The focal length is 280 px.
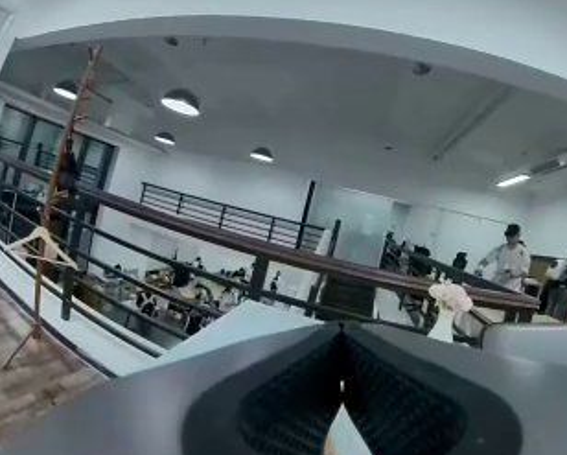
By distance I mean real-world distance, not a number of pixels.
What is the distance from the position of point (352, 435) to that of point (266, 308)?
685 millimetres

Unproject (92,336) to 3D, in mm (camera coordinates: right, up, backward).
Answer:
(-1231, -711, -1652)

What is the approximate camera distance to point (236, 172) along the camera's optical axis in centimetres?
703.3

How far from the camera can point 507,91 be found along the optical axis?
2.625m

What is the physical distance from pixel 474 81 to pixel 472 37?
2574mm

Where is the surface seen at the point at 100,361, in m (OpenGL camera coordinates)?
(-1.071, -0.787, -1.474)

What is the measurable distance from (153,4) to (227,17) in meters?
0.665

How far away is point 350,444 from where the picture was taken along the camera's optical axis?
460 millimetres

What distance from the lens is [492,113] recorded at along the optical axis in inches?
126.35

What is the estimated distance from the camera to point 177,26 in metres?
1.557

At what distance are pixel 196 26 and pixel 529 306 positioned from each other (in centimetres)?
242.3

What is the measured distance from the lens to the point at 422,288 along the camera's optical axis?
3.580ft

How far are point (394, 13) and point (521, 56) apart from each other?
705mm

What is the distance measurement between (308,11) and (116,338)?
224.7cm

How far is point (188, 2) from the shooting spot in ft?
4.696

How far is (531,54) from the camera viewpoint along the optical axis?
89.6 cm

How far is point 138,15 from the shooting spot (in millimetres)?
1542

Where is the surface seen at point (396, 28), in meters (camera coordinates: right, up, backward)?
(0.533, 0.986, -1.089)
